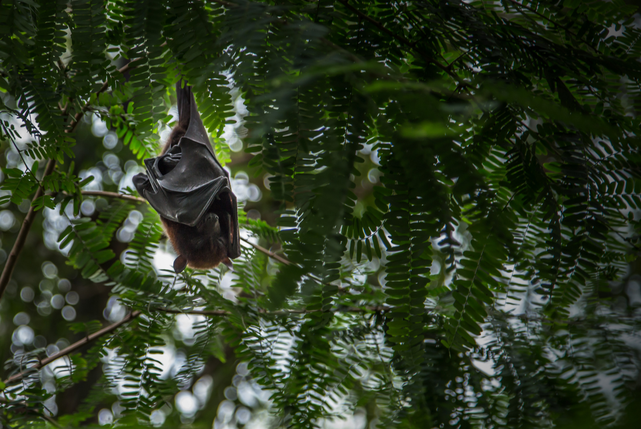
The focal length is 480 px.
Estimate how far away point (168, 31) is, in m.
0.49
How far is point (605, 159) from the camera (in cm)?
48.2
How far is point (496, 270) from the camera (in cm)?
41.9
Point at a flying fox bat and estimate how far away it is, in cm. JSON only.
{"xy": [192, 193], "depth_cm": 65.6}
